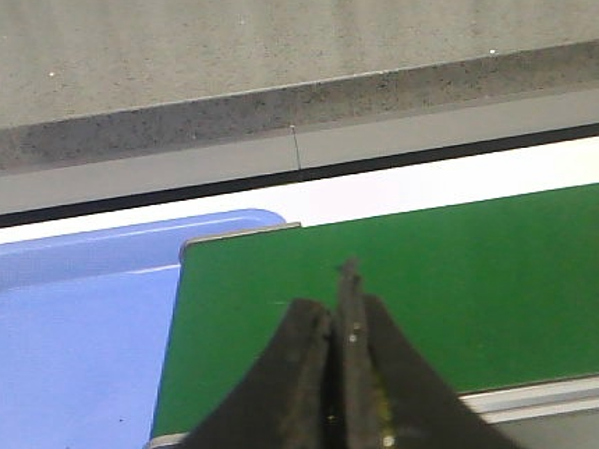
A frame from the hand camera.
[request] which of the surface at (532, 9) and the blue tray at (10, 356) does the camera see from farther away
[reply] the surface at (532, 9)
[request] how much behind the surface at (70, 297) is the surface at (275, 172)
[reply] 0.098 metres
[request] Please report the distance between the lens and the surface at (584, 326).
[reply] 0.333 metres
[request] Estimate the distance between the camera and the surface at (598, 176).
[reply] 0.558 metres
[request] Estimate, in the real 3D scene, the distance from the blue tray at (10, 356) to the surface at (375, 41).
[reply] 0.402 metres
